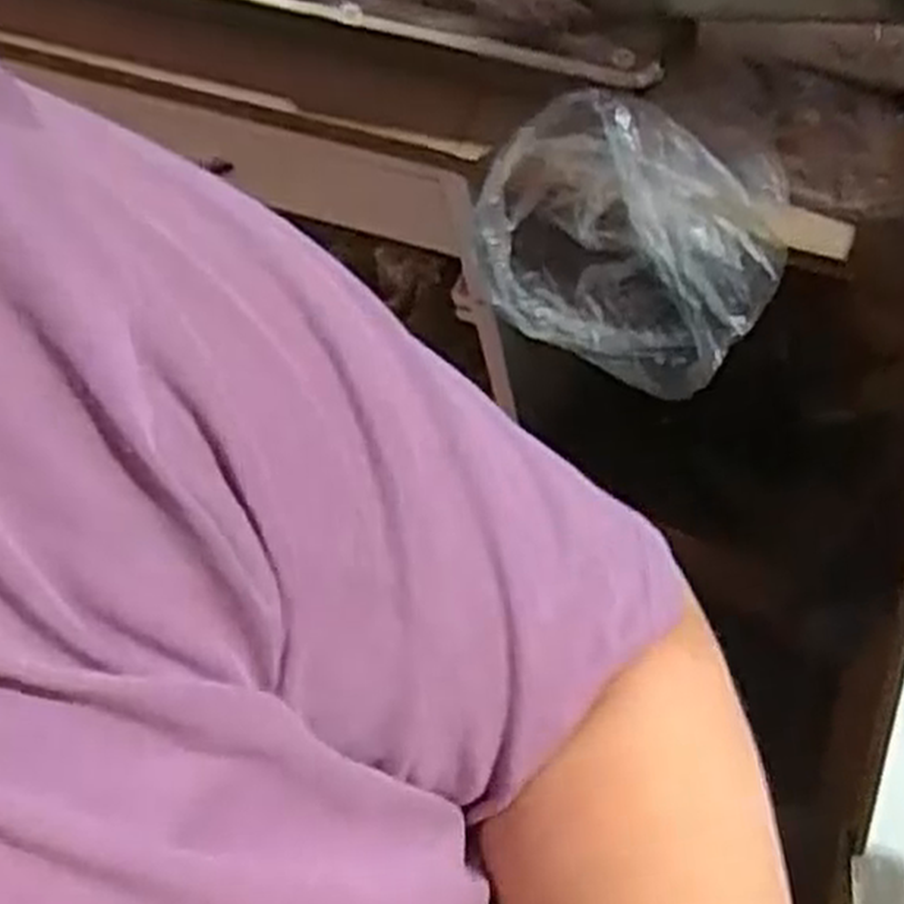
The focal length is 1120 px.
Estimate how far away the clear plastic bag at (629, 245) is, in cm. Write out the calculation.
Edges: (498, 148), (748, 334)
Real size ≈ 15.3 cm
Size in the image = sqrt((748 - 498)^2 + (334 - 148)^2) = 312 px
Distance = focal length * real size / size in the image = 1120 * 15.3 / 312 = 54.9 cm
